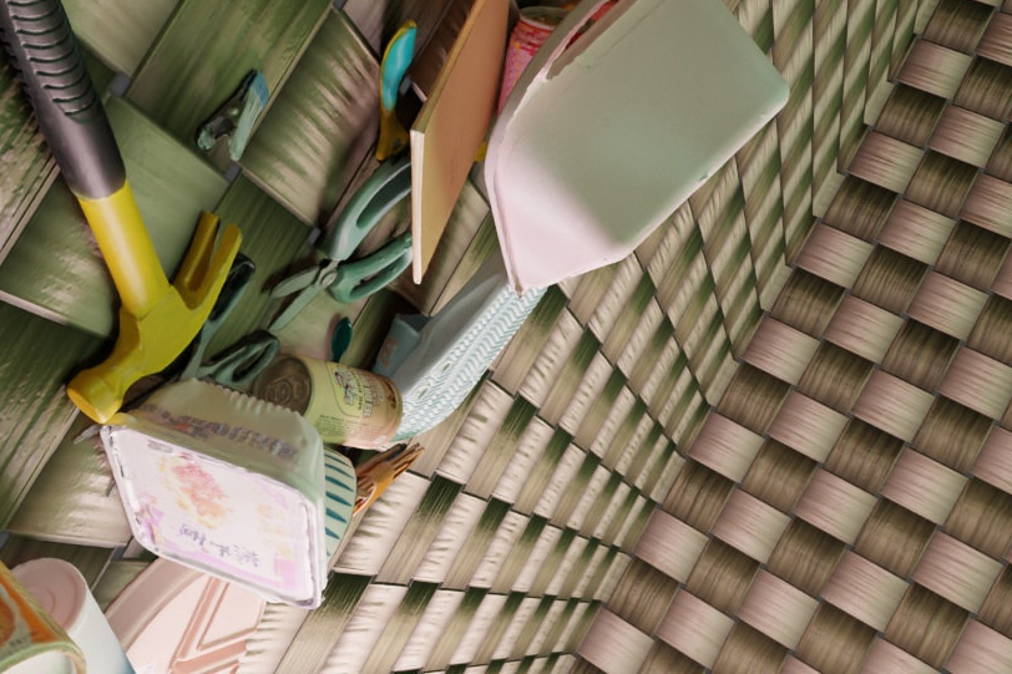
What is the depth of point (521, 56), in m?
0.856
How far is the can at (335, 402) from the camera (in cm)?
84.0
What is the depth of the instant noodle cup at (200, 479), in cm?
71.1
